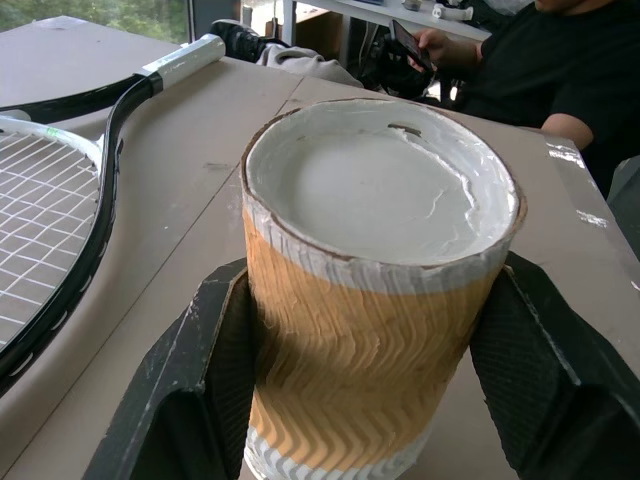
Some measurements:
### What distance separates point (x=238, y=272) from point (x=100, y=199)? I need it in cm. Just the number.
22.6

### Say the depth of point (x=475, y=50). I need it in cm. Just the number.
97.5

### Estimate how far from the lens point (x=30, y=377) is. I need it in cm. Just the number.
19.2

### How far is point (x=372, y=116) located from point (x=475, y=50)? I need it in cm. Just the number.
105.8

